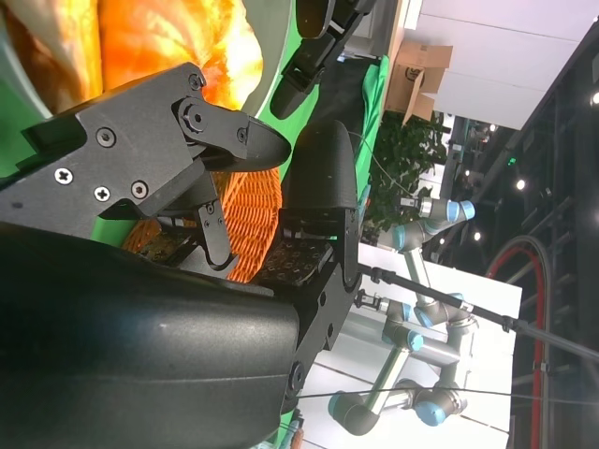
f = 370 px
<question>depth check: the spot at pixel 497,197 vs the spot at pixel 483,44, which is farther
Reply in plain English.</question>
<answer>Between the spot at pixel 497,197 and the spot at pixel 483,44, the greater distance from the camera belongs to the spot at pixel 497,197.</answer>
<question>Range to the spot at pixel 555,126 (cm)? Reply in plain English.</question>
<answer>Measured from the camera, the spot at pixel 555,126 is 463 cm away.</answer>
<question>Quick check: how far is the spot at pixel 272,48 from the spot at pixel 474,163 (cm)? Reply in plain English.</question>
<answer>The straight-line distance between the spot at pixel 272,48 and the spot at pixel 474,163 is 626 cm.</answer>
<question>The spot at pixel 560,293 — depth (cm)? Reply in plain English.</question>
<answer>The spot at pixel 560,293 has a depth from the camera of 403 cm.</answer>
